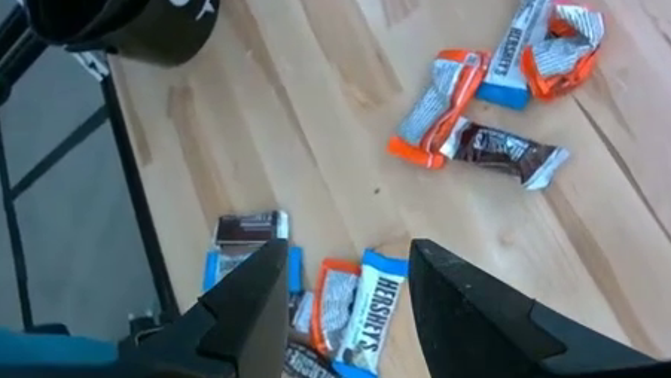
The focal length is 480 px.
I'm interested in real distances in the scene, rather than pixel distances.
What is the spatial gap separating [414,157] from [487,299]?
0.26 m

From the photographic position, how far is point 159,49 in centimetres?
43.1

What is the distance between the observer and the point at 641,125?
279mm

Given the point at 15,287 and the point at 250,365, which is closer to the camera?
the point at 250,365

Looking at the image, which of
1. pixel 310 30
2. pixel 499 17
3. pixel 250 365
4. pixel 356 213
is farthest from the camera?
pixel 310 30

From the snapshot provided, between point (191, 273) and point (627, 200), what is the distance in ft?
1.12

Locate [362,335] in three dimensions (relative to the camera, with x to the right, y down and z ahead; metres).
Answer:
(0.018, 0.100, 0.331)

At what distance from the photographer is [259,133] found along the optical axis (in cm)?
41.3

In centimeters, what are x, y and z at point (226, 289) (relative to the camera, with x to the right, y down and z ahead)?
(-1.8, 1.6, 7.9)

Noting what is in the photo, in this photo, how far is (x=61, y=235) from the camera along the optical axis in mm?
1923

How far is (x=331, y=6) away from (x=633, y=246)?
0.895ft

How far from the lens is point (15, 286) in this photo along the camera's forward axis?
2.06 metres

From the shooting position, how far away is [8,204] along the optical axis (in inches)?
84.95

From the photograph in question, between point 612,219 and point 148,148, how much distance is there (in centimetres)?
40.5

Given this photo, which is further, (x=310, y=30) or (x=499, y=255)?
(x=310, y=30)

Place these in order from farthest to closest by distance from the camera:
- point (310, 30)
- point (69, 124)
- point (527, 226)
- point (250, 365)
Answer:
1. point (69, 124)
2. point (310, 30)
3. point (527, 226)
4. point (250, 365)

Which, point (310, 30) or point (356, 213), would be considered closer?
point (356, 213)

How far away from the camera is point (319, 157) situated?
0.38 meters

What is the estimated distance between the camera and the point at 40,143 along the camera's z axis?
6.796 feet

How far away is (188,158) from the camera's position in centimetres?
45.2

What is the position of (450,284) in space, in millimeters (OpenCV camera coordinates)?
(19, 16, 81)

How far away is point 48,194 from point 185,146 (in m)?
1.89

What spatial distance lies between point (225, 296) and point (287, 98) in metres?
0.34
